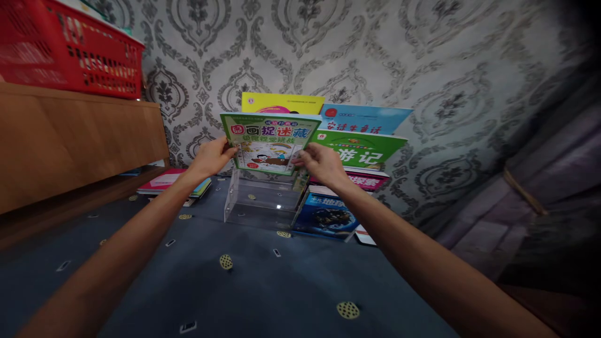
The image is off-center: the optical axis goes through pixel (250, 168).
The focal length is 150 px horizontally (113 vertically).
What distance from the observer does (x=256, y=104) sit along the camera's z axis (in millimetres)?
344

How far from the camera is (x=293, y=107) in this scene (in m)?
0.337

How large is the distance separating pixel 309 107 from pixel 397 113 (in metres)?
0.173

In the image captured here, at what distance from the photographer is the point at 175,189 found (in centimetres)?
24.5

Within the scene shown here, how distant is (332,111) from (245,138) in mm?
205

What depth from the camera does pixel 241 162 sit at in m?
0.409

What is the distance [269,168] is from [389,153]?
265 millimetres

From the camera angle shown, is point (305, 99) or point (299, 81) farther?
point (299, 81)

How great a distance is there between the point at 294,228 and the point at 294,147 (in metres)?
0.314

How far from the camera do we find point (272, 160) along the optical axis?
1.242 feet

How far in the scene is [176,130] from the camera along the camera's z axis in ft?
2.337

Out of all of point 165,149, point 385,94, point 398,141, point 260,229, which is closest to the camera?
point 398,141

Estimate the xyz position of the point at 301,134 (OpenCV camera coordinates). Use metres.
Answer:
(0.093, -0.084, 0.272)

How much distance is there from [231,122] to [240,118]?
0.071 ft

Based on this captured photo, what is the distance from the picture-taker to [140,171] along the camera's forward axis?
2.279 ft

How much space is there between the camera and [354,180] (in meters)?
0.336

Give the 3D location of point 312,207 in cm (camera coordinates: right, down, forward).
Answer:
(15.3, 12.7, 36.5)

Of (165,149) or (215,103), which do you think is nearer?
(215,103)

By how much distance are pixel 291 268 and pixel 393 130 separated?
0.463 metres

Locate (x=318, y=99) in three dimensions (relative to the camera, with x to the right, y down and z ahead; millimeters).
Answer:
(145, -193, 315)

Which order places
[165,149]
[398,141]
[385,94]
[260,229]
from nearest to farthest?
[398,141] → [260,229] → [385,94] → [165,149]

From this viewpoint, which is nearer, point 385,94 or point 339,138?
point 339,138

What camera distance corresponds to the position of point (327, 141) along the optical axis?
329mm
